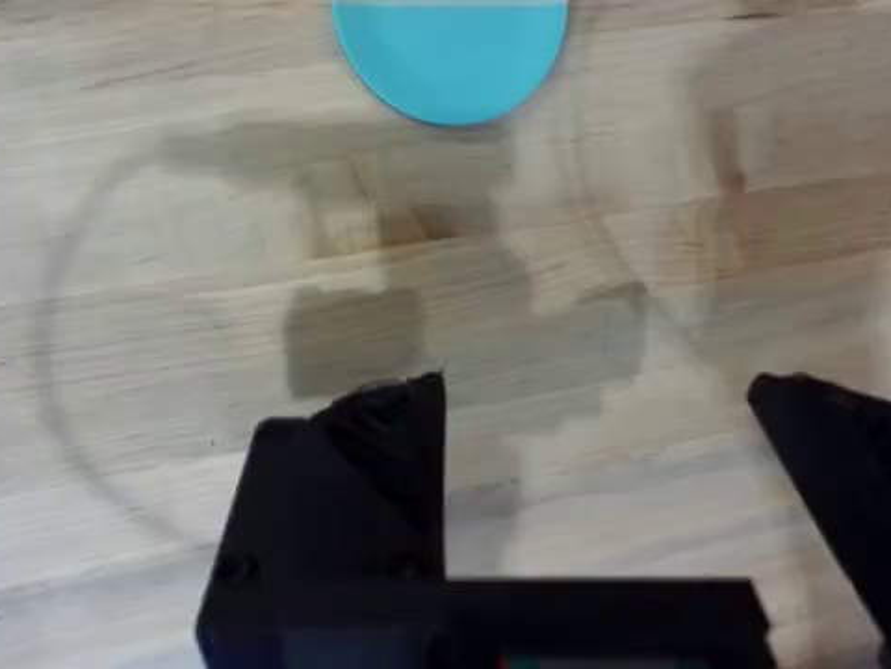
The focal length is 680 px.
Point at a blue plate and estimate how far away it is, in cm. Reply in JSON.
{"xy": [453, 56], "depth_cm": 32.9}
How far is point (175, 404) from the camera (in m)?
0.339
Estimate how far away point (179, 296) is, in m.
0.331
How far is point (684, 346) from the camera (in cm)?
38.3
